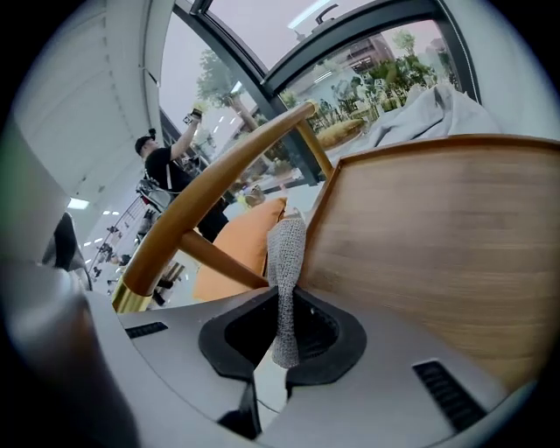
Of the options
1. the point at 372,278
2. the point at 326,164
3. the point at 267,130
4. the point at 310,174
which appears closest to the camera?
the point at 372,278

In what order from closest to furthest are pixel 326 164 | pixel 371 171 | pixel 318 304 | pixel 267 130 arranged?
pixel 318 304 < pixel 267 130 < pixel 371 171 < pixel 326 164

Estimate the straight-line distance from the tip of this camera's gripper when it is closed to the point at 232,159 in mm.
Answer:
119

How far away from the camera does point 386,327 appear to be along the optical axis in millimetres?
65

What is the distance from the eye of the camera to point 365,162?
0.198 metres

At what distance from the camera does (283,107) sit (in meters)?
0.614

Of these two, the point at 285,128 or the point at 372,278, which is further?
the point at 285,128

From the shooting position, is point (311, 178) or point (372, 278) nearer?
point (372, 278)

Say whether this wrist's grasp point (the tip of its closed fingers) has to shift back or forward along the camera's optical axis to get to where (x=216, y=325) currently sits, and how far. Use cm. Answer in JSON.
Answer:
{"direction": "back", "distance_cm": 5.5}

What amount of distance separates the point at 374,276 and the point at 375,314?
1.24 inches

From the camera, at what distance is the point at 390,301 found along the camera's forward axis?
0.075m

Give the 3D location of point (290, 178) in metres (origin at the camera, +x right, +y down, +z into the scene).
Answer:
(0.044, -0.368, 1.063)

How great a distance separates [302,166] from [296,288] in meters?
0.812

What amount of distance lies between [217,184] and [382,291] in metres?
0.161

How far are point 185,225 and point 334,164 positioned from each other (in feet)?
0.810

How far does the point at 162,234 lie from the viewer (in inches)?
2.94

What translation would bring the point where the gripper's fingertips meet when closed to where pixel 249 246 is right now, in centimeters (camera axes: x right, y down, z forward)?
(-11.9, 3.1, 34.5)

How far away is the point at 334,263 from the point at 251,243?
377mm

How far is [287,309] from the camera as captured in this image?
0.089 metres

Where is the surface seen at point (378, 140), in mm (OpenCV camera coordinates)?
(387, -342, 432)

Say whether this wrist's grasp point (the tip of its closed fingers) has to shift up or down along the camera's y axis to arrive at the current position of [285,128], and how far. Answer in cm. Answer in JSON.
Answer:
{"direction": "up", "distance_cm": 17.8}

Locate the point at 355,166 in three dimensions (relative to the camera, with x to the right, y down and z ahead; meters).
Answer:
(0.124, -0.099, 0.208)

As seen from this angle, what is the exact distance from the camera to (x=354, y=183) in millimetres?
184

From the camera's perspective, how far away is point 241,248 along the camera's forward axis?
46.2 cm

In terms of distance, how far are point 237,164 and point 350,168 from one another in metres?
0.194

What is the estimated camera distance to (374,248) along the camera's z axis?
0.110 metres

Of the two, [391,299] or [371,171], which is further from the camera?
[371,171]
